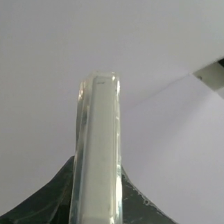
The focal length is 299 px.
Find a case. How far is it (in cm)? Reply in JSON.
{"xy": [98, 145], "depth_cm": 7.9}
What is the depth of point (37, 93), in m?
0.742
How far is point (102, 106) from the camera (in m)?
0.089
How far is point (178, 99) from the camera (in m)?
1.011
